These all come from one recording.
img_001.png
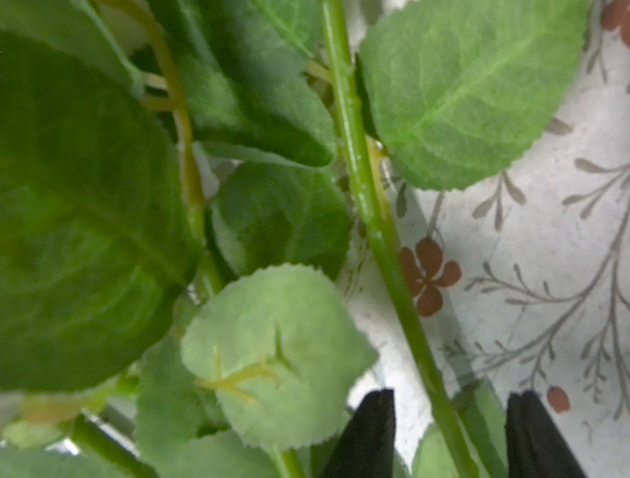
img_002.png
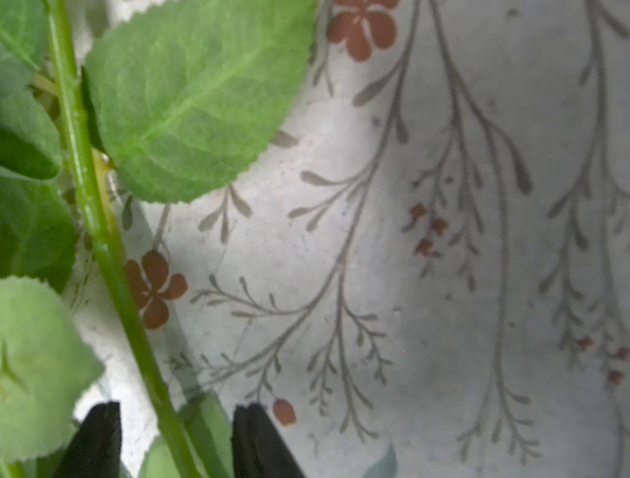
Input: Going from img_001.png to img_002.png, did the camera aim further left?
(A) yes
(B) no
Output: B
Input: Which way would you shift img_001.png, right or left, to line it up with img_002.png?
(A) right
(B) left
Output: B
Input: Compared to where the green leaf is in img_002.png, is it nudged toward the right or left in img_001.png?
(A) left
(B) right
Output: B
